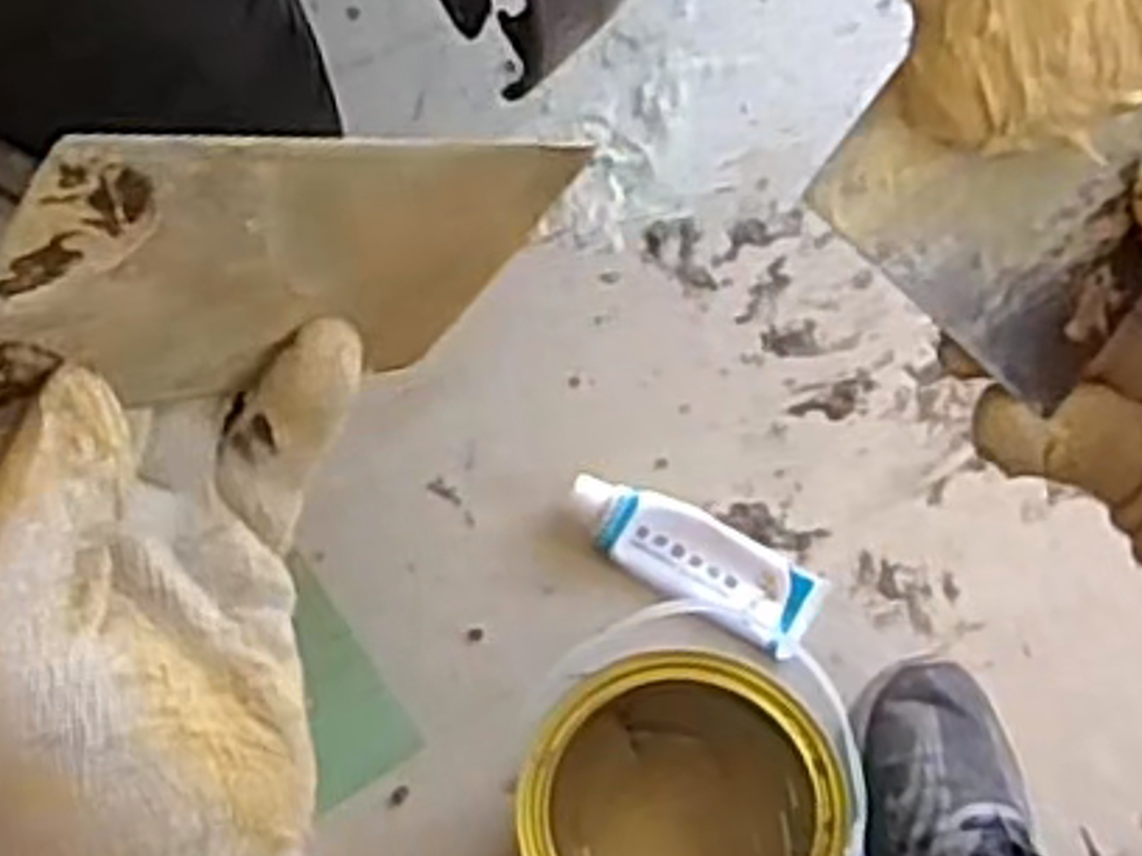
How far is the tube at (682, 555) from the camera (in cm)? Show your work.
Edges: (570, 492), (814, 622)
Actual span ~ 16.0 cm
Span in pixels = sqrt((814 - 570)**2 + (622 - 492)**2) = 276 px
Focal length ~ 1590 px
Depth = focal length * actual span / span in pixels = 1590 * 16.0 / 276 = 92.2 cm
